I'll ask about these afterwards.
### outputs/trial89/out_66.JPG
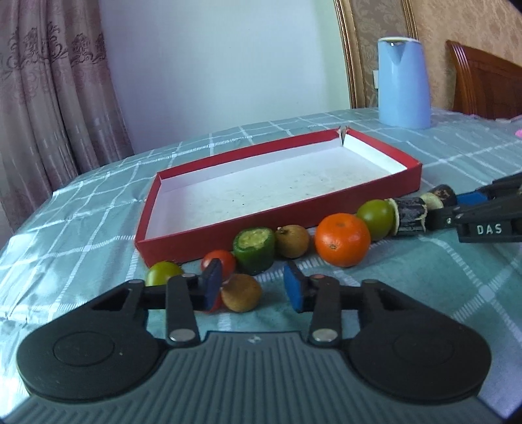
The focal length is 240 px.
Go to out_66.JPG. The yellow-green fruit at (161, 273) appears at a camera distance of 6.5 inches.
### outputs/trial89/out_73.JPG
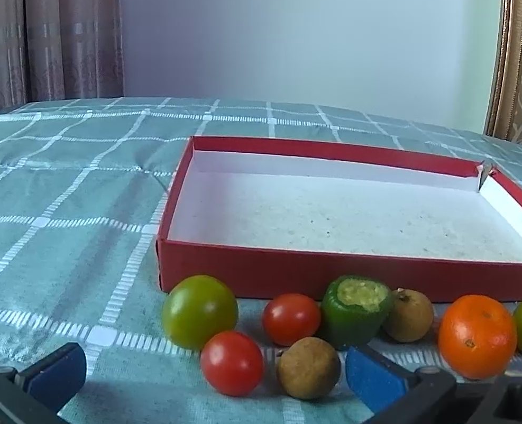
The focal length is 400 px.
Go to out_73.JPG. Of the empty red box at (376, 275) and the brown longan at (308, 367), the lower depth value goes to the brown longan.
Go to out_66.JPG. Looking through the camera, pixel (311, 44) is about 37.7 inches away.
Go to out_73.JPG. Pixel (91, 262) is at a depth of 8.8 inches.
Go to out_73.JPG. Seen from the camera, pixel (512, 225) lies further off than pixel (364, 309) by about 6.3 inches.
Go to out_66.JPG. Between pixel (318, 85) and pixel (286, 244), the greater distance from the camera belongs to pixel (318, 85).
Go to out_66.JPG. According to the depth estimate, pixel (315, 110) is 44.5 inches from the camera.
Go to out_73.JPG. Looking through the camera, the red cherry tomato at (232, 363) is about 5.8 inches away.
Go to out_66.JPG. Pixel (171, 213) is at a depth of 11.8 inches.
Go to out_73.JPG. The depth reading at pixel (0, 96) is 30.7 inches.
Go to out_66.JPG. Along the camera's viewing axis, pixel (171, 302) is 3.1 inches out.
